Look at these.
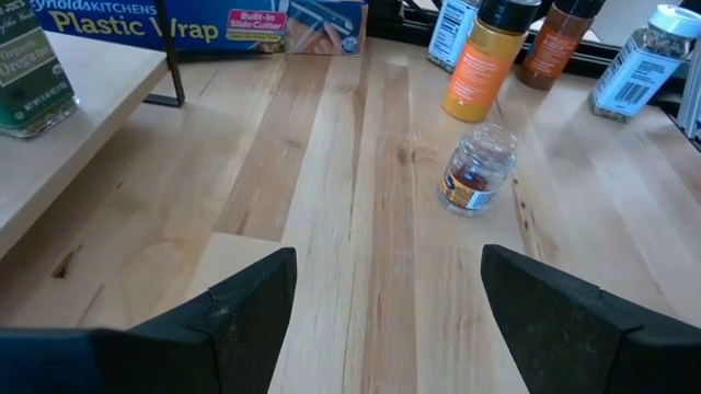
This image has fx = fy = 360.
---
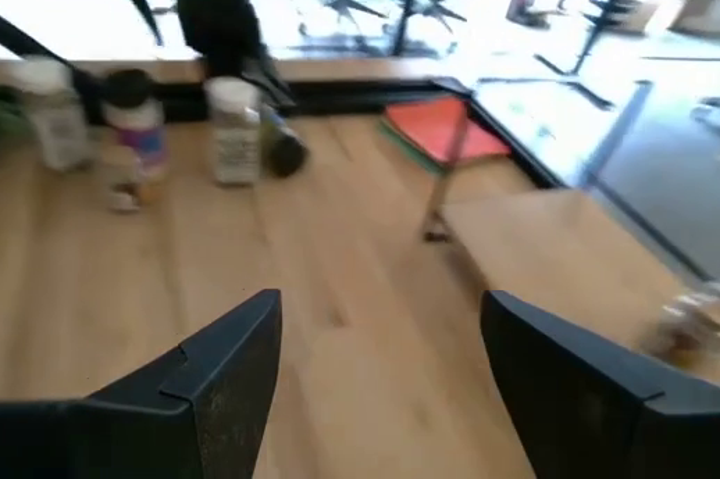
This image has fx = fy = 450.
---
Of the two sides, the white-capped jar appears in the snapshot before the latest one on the right.
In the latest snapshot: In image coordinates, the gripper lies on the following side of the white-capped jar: right.
